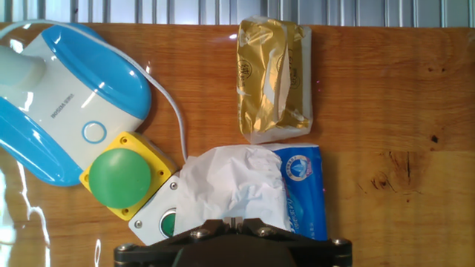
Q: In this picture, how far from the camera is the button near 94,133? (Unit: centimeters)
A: It's 38.8 centimeters away.
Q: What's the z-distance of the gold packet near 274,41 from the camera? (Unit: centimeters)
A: 38.8 centimeters or so.
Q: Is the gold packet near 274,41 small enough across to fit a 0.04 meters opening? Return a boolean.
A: False
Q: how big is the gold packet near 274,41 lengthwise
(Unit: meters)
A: It comes to about 0.141 meters.
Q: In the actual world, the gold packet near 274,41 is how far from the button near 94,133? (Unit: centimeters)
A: It's about 23.4 centimeters.
